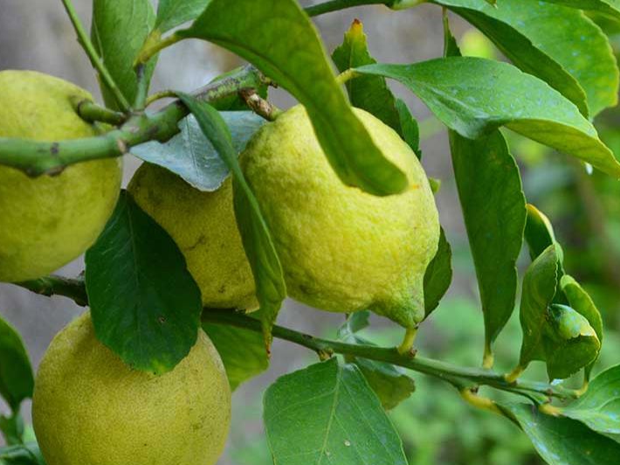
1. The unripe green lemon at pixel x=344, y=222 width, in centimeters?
5.6cm
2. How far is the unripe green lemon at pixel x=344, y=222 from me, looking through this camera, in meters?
0.561m
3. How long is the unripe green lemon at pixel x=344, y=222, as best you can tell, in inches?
3.1in
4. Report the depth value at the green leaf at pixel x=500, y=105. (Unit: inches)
22.6in
